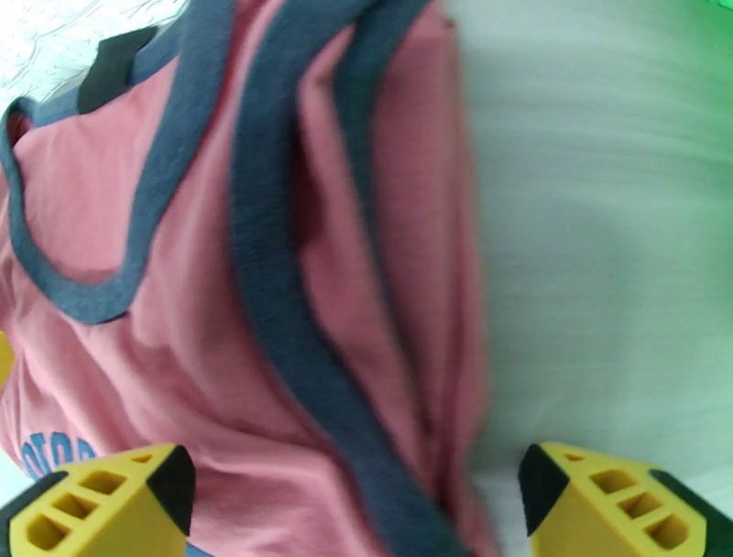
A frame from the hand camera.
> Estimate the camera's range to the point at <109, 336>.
11.5 centimetres or so.
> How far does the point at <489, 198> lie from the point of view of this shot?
Its depth is about 9.6 centimetres.
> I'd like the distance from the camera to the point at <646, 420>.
Looks like 8.2 centimetres.
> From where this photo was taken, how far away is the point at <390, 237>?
Depth: 9.5 centimetres.
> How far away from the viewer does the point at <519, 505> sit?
That's 9.2 centimetres.
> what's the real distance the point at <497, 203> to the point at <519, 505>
~8.7 centimetres
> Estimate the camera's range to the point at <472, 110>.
It's about 9.7 centimetres away.
